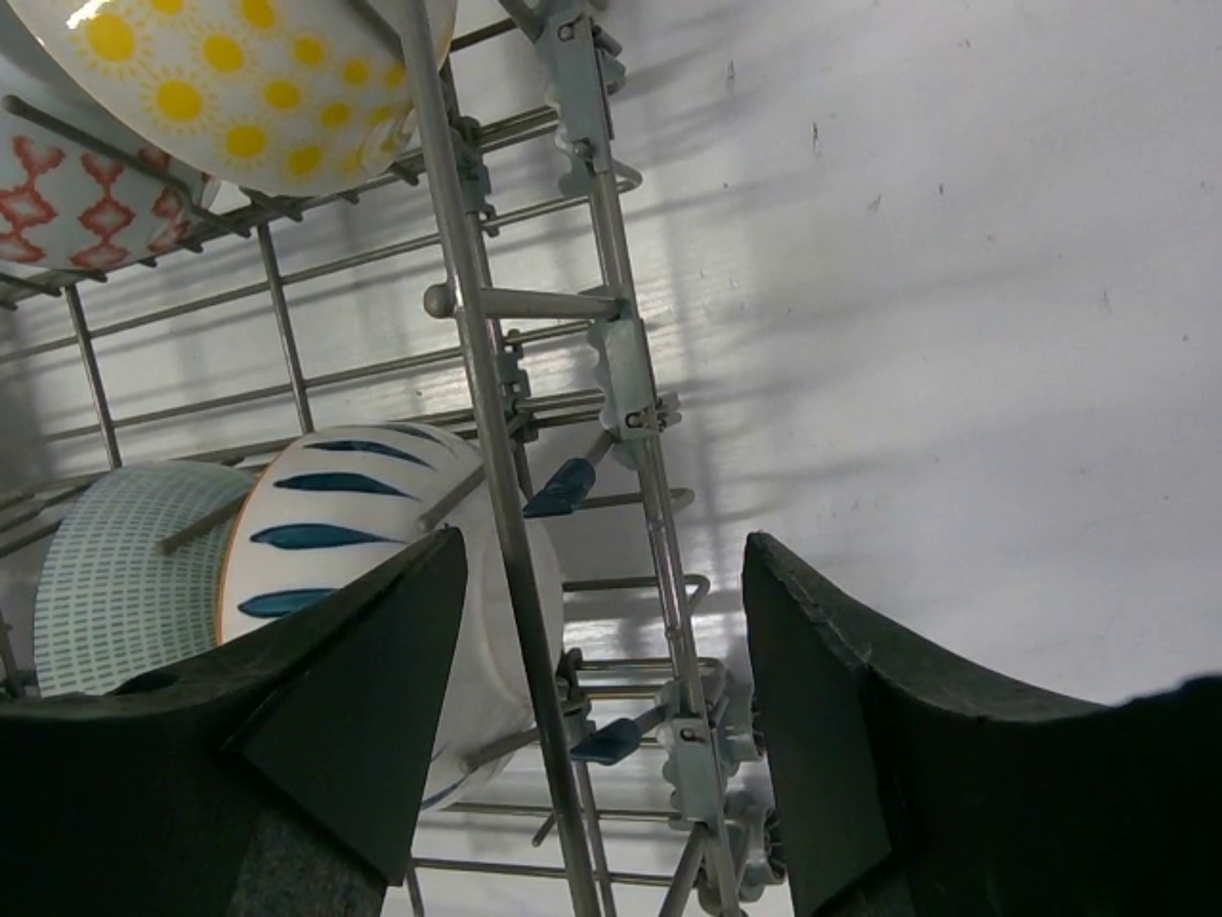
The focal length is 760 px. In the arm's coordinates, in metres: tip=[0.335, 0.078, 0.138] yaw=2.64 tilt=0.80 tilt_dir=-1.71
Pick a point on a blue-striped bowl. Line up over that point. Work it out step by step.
Blue-striped bowl: at (337, 505)
Where the gripper would land: (599, 547)
Error right in the picture ≈ -0.068 m
Error up in the picture ≈ 0.003 m
Picture right, in the arm's axes = (cos(yaw), sin(yaw)) = (cos(2.64), sin(2.64)) = (-0.877, 0.481)
Picture up, in the arm's axes = (-sin(yaw), cos(yaw)) = (-0.481, -0.877)
Move = error right · picture right + error up · picture up = -0.068 · (-0.877, 0.481) + 0.003 · (-0.481, -0.877) = (0.058, -0.035) m
New position = tip + move = (0.335, 0.078) + (0.058, -0.035) = (0.393, 0.043) m
Length of the move = √(0.058² + (-0.035)²) = 0.068 m
Lined up already (within 0.02 m)? 0.068 ≥ 0.02, so no
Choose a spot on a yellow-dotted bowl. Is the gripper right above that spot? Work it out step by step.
Yellow-dotted bowl: at (281, 96)
Where the gripper would land: (599, 547)
Error right in the picture ≈ -0.086 m
Error up in the picture ≈ 0.098 m
Picture right, in the arm's axes = (cos(yaw), sin(yaw)) = (cos(2.64), sin(2.64)) = (-0.877, 0.481)
Picture up, in the arm's axes = (-sin(yaw), cos(yaw)) = (-0.481, -0.877)
Move = error right · picture right + error up · picture up = -0.086 · (-0.877, 0.481) + 0.098 · (-0.481, -0.877) = (0.028, -0.127) m
New position = tip + move = (0.335, 0.078) + (0.028, -0.127) = (0.363, -0.049) m
Length of the move = √(0.028² + (-0.127)²) = 0.130 m
Lined up (within 0.02 m)? 0.130 ≥ 0.02, so no
